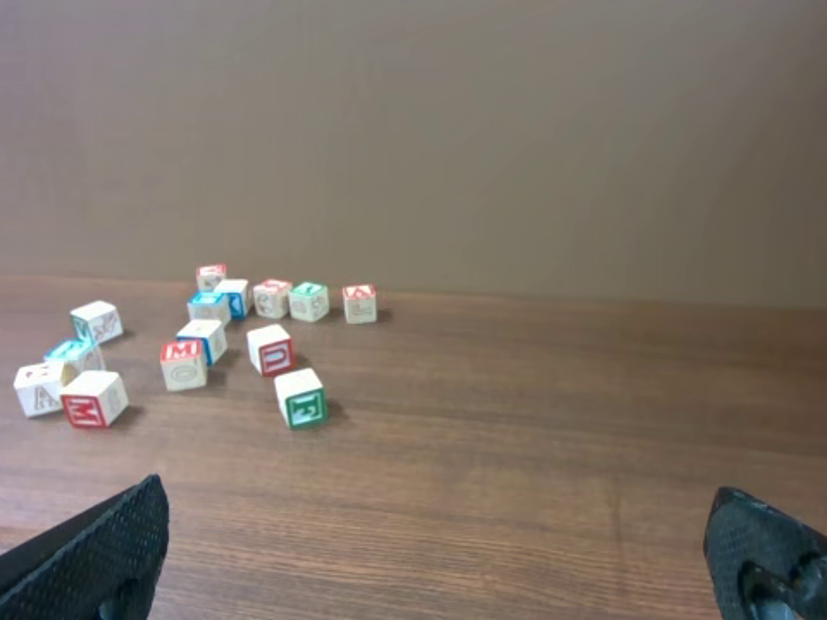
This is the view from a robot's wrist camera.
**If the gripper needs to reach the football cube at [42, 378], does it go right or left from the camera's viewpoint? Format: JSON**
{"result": "left"}

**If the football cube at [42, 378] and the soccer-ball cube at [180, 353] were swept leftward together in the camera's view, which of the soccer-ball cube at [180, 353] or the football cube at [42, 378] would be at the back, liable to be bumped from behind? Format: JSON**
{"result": "the soccer-ball cube"}

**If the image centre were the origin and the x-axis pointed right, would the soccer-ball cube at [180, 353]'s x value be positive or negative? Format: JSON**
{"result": "negative"}

